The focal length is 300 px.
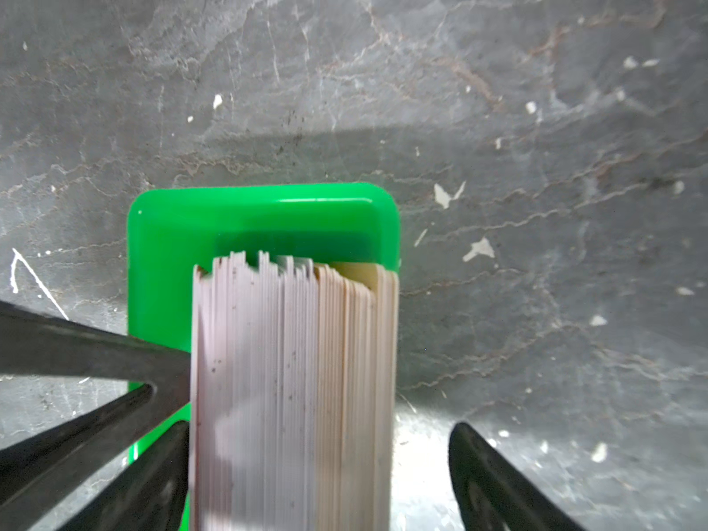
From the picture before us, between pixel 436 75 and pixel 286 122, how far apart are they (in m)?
0.065

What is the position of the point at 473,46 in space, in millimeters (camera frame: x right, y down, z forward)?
(45, -79, 121)

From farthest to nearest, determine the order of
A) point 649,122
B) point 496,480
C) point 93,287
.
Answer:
point 93,287 > point 649,122 > point 496,480

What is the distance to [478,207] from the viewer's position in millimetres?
122

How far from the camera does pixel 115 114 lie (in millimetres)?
146

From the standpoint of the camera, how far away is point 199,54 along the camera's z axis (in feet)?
0.451

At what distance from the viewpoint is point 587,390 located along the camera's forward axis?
0.390 feet

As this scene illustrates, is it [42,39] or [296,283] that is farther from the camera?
[42,39]

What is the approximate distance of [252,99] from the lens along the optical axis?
0.441 feet

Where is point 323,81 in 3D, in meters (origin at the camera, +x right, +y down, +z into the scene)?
(-0.014, -0.075, 0.129)

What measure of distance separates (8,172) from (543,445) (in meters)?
0.306

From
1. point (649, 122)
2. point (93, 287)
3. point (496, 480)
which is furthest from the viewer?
point (93, 287)

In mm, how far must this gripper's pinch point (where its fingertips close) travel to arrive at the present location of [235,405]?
29

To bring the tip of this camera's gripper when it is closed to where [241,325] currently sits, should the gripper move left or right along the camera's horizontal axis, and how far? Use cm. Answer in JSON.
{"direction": "left", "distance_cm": 2.2}

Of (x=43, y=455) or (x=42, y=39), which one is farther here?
(x=42, y=39)

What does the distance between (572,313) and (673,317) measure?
0.030 metres

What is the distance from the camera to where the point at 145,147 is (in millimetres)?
143

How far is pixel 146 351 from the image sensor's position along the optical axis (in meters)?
0.089

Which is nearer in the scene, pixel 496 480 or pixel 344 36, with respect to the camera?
pixel 496 480

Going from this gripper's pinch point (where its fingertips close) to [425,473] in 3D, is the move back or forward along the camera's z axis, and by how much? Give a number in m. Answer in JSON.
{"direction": "forward", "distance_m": 0.034}

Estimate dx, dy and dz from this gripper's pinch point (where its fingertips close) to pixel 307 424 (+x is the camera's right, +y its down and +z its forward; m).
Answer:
(-0.002, -0.010, -0.013)

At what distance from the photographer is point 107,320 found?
0.150m

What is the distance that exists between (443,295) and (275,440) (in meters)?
0.080

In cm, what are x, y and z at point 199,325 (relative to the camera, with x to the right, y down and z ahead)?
(-4.7, 1.7, 8.6)

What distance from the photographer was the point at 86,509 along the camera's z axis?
0.056 meters

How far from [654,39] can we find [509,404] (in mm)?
130
